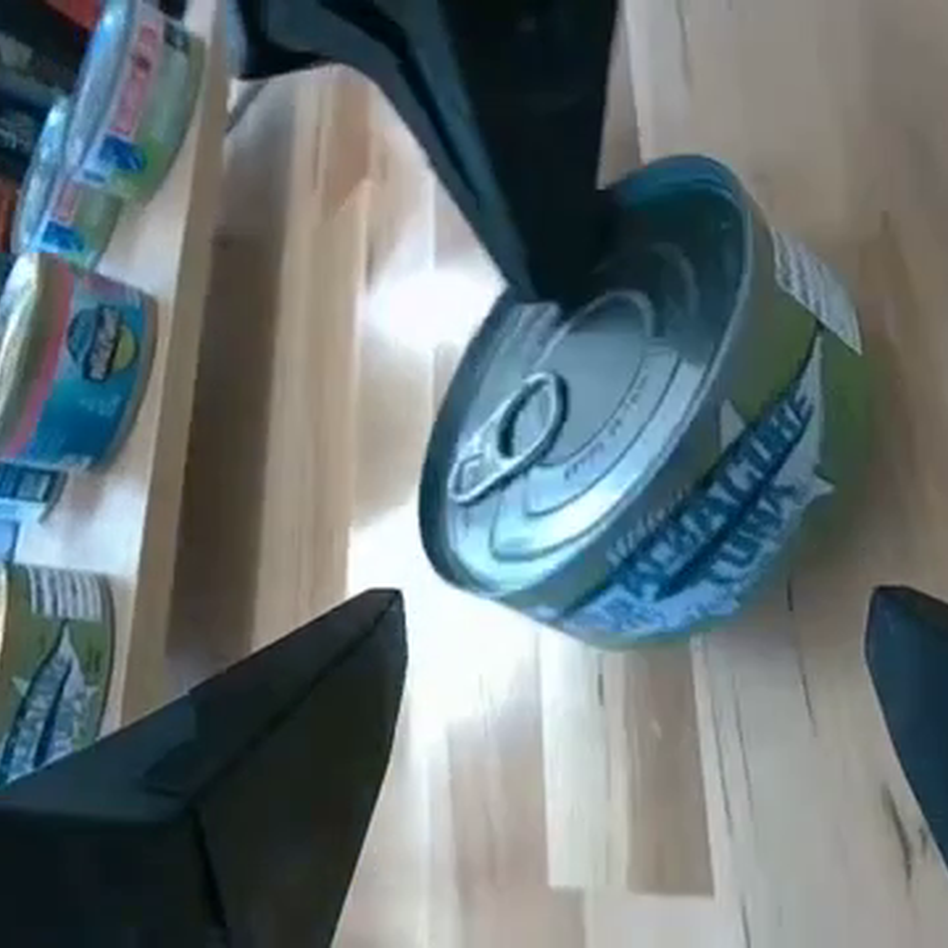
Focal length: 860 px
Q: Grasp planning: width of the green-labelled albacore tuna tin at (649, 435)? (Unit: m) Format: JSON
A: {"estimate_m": 0.077}
